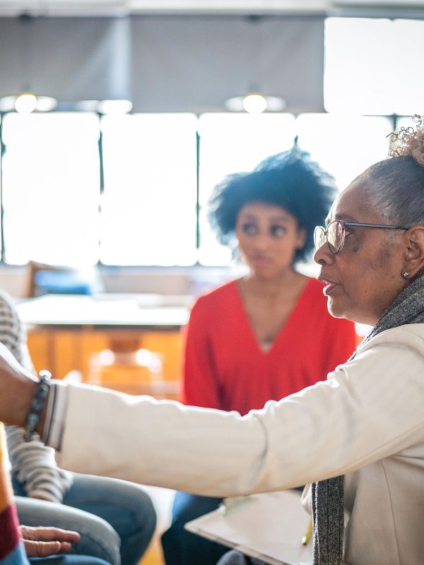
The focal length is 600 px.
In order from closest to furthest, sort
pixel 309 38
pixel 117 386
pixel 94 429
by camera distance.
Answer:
pixel 94 429 < pixel 117 386 < pixel 309 38

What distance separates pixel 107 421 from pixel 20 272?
22.3 ft

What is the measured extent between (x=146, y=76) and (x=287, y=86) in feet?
5.23

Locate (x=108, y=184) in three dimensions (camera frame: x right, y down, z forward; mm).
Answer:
(-1237, -1170, 7191)

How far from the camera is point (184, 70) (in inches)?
266

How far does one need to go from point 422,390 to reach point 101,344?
5.08 metres

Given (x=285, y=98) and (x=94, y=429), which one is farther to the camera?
(x=285, y=98)

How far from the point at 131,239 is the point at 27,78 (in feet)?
7.07

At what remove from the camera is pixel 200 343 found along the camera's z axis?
6.48 ft

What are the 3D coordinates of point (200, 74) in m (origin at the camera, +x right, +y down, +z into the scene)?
(-0.13, -2.33, 6.74)

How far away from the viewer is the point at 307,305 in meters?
2.00

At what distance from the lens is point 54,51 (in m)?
6.72

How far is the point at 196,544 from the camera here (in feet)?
5.20

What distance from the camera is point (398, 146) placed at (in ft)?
3.65

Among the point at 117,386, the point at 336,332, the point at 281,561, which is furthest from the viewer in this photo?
the point at 117,386

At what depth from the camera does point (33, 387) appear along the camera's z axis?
28.6 inches

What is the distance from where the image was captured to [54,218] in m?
7.29

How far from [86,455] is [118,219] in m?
6.64

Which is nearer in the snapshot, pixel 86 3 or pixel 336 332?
pixel 336 332

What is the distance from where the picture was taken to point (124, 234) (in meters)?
7.27

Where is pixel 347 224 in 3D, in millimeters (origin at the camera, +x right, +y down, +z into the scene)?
(239, -103, 1061)

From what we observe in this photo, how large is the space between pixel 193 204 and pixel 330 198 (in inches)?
200

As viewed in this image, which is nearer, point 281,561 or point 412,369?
point 412,369
